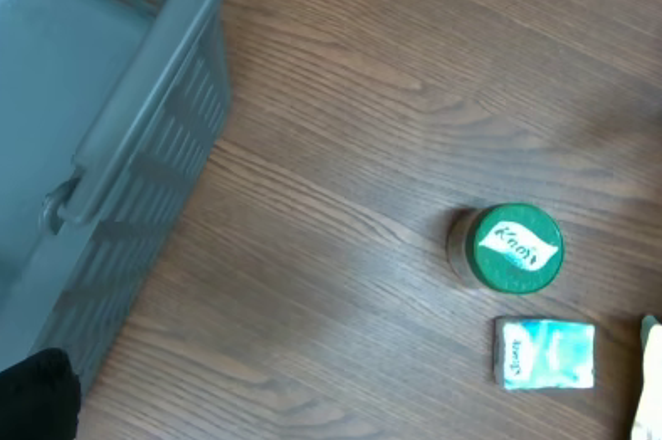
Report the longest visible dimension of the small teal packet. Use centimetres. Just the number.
7.7
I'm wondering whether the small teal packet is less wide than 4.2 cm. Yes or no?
no
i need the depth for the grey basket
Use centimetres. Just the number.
44.5
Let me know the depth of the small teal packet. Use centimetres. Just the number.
43.5
